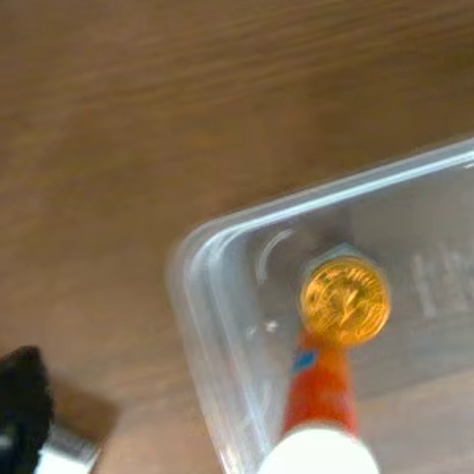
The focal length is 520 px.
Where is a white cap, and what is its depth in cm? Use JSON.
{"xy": [318, 449], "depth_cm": 14.7}
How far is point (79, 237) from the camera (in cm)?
29.7
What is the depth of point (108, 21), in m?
0.30
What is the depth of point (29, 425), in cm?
8.8
